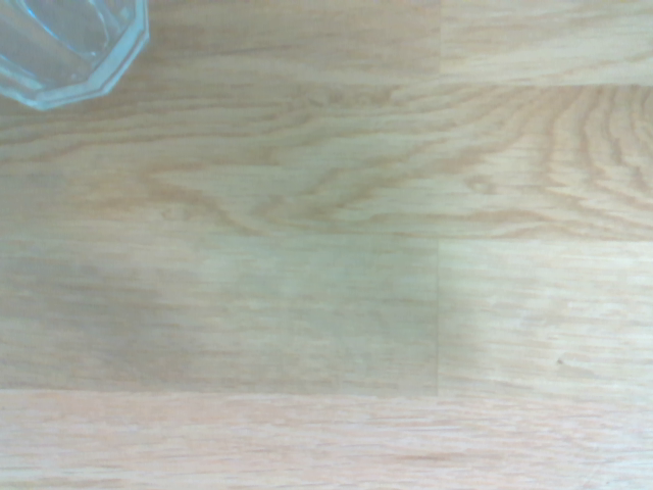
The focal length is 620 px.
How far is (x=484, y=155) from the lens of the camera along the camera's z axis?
0.654ft

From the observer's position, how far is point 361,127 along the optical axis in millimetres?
199

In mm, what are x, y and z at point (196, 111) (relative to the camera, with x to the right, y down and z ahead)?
(-42, -41, 198)

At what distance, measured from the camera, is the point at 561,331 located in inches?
7.94

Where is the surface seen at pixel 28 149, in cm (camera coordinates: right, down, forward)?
(-9.8, -2.9, 20.5)

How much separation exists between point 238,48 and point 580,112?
112 mm

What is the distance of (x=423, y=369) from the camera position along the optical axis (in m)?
0.200

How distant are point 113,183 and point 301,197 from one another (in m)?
0.061

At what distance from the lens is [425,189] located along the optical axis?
0.198 m

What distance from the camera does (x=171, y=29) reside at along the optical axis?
7.89 inches

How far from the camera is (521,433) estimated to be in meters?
0.201

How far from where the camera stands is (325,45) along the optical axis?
0.200 m

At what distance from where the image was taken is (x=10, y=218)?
0.205 m

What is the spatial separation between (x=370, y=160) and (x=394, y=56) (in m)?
0.035

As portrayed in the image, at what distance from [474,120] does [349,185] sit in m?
0.046

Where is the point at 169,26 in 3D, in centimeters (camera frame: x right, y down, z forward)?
(-5.1, -6.9, 20.1)

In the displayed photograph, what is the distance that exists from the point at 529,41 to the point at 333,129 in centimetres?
7.0
